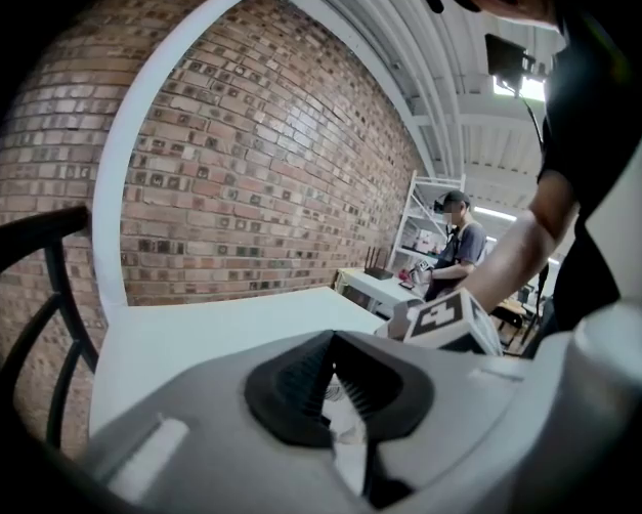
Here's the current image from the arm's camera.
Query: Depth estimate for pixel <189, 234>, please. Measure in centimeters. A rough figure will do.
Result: about 51 centimeters
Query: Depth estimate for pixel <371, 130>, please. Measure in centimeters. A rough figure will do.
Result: about 95 centimeters
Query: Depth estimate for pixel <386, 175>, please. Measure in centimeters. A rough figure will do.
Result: about 125 centimeters
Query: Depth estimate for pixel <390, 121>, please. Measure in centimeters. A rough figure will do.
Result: about 105 centimeters
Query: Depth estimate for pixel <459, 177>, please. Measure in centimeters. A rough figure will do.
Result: about 190 centimeters
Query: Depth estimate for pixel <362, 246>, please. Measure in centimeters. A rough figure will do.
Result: about 133 centimeters
